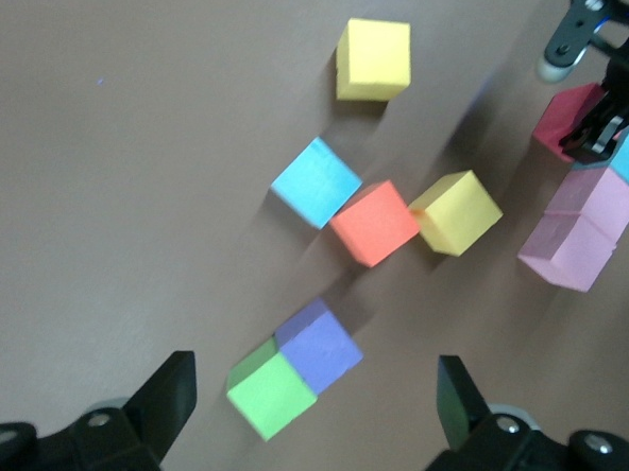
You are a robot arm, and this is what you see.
**Which sideways move, left or right, gets the gripper away from the yellow block at (x=374, y=47)?
[A] left [B] right**
[A]

**Seen from the wrist camera, is moving the red block at (x=374, y=224) toward the green cube at (x=270, y=394) a move to the right or to the left?
[A] right [B] left**
[B]

**the spot where the yellow block at (x=374, y=47) is: what camera-relative move (left/right, up/down, forward/back) gets the purple cube at (x=317, y=346) there?
[A] 54 mm to the right, then 281 mm up, then 2 mm forward [B] 54 mm to the right, then 281 mm down, then 2 mm forward [C] 54 mm to the left, then 281 mm down, then 2 mm forward [D] 54 mm to the left, then 281 mm up, then 2 mm forward**
[A]

**Tell me whether the green cube at (x=270, y=394) needs to go down or up in the image to reach the red block at (x=374, y=224).
[A] up [B] down**
[A]

**If the camera-carrying gripper advances 94 mm, do the fingertips stop short of the point even with the red block at (x=374, y=224)?
[A] Yes [B] No**
[A]

